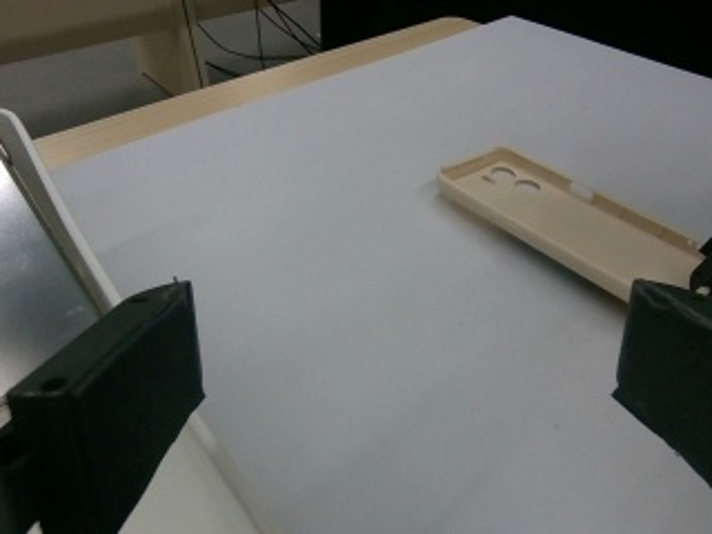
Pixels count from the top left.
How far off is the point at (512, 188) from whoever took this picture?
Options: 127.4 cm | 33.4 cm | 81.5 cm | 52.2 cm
33.4 cm

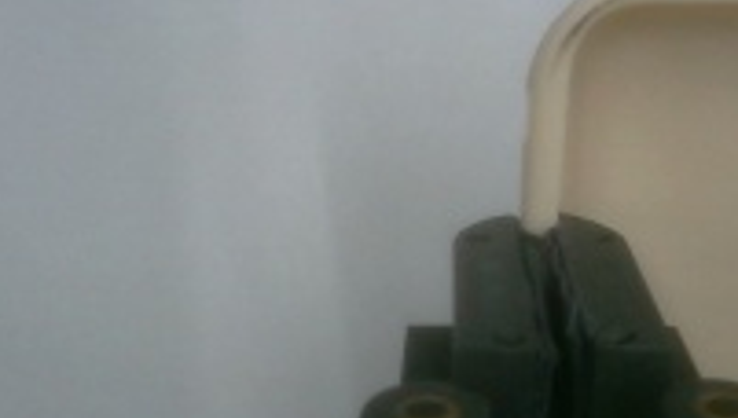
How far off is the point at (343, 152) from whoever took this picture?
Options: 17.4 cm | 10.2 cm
17.4 cm

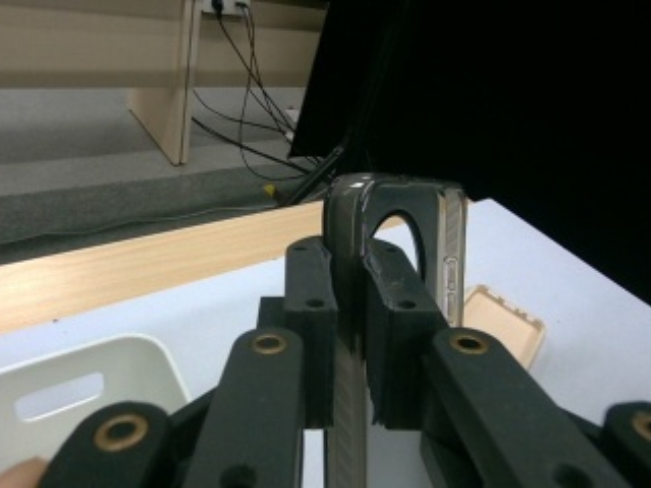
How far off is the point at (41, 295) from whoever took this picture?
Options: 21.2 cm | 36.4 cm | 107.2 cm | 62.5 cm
36.4 cm

